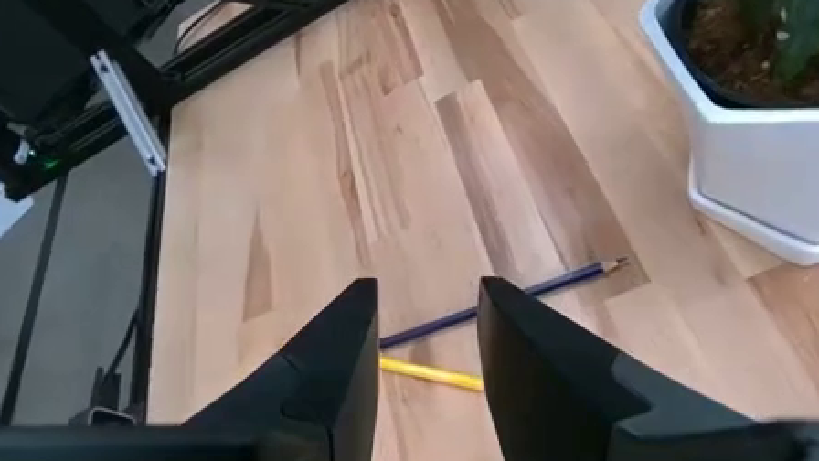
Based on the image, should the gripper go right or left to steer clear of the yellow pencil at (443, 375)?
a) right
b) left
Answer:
b)
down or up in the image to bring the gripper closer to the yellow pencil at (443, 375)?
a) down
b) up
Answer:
a)
